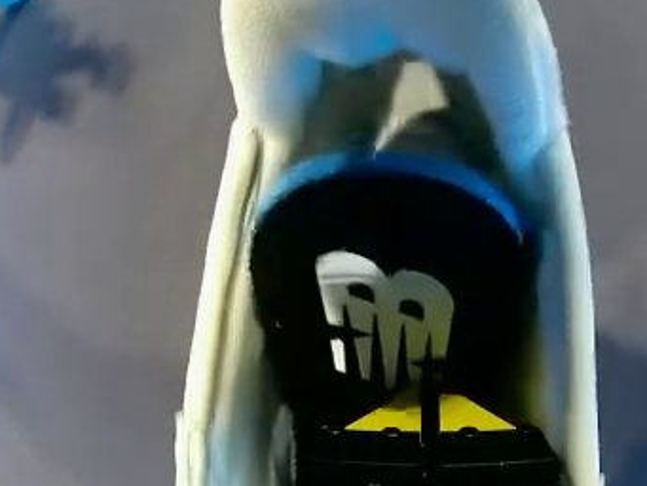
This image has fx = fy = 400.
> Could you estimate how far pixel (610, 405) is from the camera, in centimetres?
12.0 cm
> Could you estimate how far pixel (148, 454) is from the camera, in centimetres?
18.2 cm
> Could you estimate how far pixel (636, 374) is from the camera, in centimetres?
11.7 cm
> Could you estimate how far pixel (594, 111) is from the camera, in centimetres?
12.8 cm
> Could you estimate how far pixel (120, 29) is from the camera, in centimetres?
21.1 cm
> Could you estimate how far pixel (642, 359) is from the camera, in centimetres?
11.6 cm
